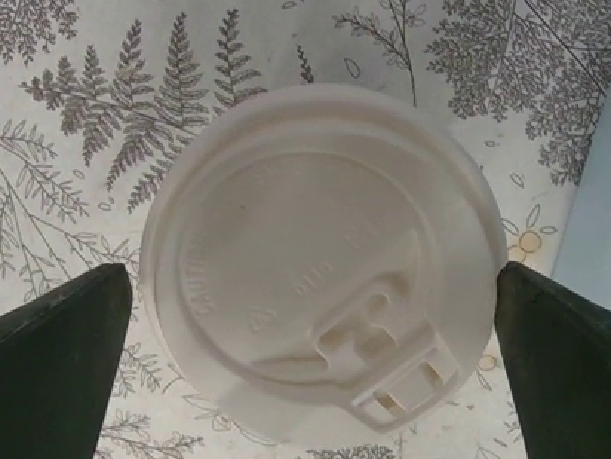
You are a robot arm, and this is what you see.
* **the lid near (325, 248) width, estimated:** 8 centimetres
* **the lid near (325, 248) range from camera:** 14 centimetres
